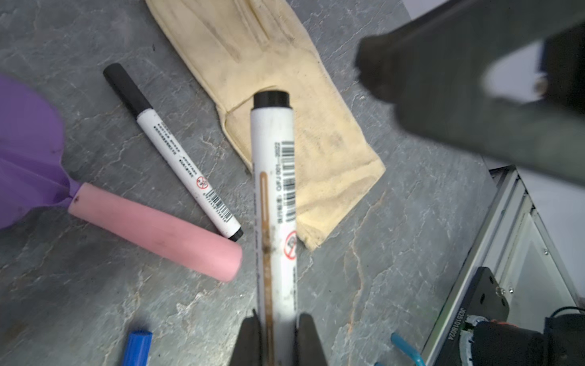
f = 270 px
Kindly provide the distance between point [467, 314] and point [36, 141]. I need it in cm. Roughly 42.2 cm.
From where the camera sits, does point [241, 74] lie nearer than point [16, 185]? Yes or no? No.
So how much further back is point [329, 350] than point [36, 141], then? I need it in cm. Roughly 10.6 cm.
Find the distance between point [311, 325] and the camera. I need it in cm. Roughly 8.8 cm.
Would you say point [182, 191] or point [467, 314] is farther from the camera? Point [467, 314].
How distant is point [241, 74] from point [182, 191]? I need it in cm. Roughly 10.3 cm.
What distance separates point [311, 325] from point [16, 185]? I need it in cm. Roughly 14.9 cm.
